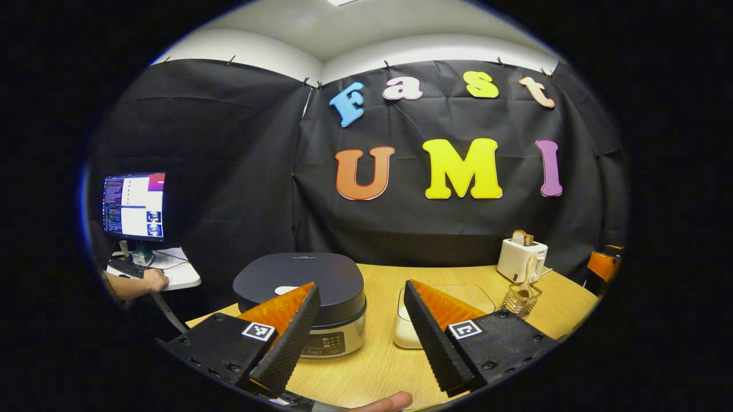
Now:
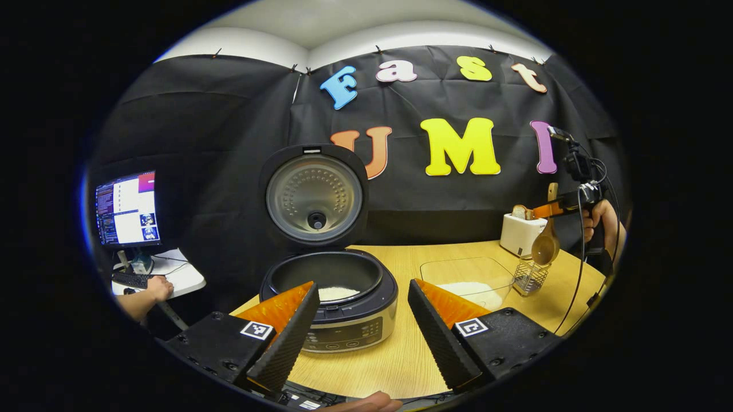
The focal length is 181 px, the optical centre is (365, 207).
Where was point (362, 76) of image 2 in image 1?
[370, 93]
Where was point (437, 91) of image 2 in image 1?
[441, 110]
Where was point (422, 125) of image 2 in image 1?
[425, 145]
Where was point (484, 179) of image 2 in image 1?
[484, 203]
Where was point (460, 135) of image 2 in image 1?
[462, 156]
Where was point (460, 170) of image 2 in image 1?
[460, 194]
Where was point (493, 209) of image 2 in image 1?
[492, 234]
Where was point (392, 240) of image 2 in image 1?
[387, 260]
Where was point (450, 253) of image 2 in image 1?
[443, 278]
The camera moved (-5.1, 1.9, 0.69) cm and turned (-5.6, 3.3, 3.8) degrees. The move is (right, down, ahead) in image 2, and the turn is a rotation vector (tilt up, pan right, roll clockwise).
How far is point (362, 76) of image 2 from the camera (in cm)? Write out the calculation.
In image 1: (370, 93)
Lens distortion: too large to triangulate
Depth ≈ 72.1 cm
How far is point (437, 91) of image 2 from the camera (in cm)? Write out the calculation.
In image 1: (441, 110)
Lens distortion: too large to triangulate
Depth ≈ 59.6 cm
